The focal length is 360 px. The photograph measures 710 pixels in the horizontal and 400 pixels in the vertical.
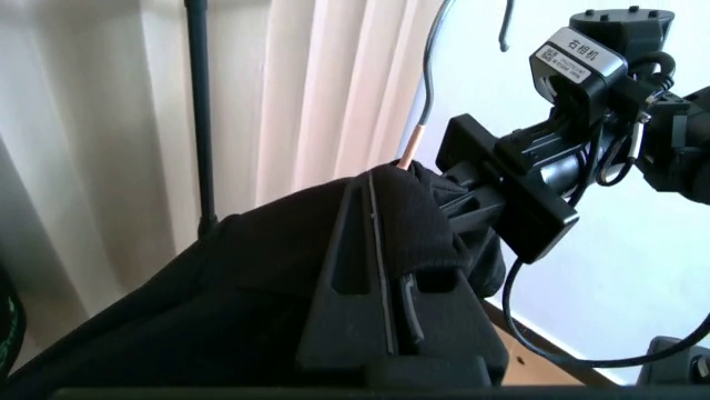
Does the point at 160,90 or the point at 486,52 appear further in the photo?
the point at 486,52

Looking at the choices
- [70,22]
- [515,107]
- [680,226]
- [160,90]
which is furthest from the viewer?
[515,107]

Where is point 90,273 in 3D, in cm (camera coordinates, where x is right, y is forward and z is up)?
(-46.7, 63.9, -13.1)

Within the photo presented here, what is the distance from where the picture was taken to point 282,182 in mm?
939

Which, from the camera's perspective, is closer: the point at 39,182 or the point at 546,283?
the point at 39,182

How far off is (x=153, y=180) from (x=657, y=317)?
1.463 m

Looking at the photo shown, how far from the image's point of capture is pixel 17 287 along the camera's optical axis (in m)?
0.549

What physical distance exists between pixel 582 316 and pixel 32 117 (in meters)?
1.567

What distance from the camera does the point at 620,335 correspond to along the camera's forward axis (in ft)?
3.967

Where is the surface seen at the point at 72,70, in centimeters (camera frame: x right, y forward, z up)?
(-36.8, 47.2, 17.3)

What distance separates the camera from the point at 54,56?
17.74 inches

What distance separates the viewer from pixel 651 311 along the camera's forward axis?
1124mm

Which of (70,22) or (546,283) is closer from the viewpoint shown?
(70,22)

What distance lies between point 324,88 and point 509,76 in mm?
744

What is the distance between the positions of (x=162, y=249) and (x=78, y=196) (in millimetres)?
219

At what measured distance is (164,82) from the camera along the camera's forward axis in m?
0.571

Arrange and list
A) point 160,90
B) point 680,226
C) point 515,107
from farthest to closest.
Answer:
point 515,107, point 680,226, point 160,90

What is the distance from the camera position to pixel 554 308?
1323 millimetres

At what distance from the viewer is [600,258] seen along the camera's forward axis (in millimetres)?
1169

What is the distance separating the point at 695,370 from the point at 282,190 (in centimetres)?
83.2

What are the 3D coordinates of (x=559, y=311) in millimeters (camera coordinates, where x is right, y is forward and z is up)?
(772, 1316, -409)

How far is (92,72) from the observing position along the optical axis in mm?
489

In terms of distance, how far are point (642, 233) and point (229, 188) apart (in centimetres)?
118.7
